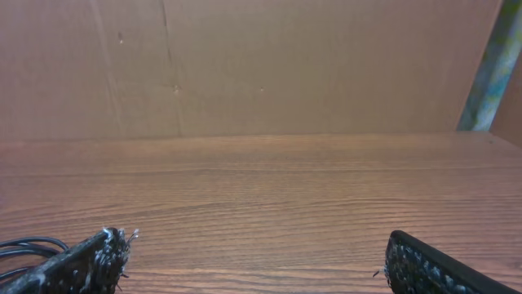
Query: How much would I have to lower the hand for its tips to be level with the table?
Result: The drop is 7.3 in.
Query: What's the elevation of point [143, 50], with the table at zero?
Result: Its height is 7.9 in.
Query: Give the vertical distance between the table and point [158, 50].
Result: Its height is 7.8 in.
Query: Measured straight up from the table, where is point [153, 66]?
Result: Its height is 6.5 in.
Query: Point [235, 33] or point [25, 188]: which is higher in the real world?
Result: Point [235, 33] is higher.
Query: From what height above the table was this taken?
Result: The camera is at 10.1 in.
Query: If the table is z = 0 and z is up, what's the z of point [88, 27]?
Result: Its height is 9.7 in.
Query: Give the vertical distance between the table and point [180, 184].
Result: Its height is 0.0 in.
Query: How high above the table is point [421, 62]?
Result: It's 6.4 in up.
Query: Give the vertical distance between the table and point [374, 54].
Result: Its height is 7.1 in.
